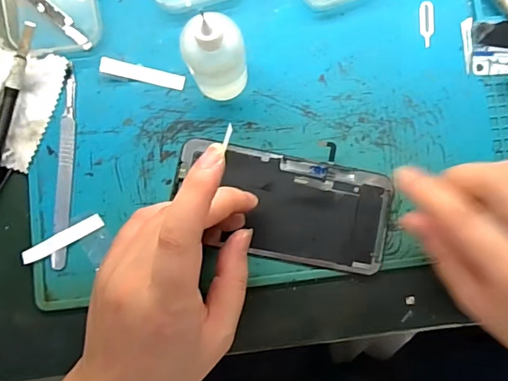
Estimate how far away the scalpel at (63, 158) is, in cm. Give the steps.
Endpoints: (72, 69), (58, 271)
Actual span ~ 12.9 cm
Span in pixels = sqrt((72 - 58)**2 + (271 - 69)**2) = 202 px
Focal length ~ 450 px
Distance from the camera = focal length * actual span / span in pixels = 450 * 12.9 / 202 = 28.7 cm
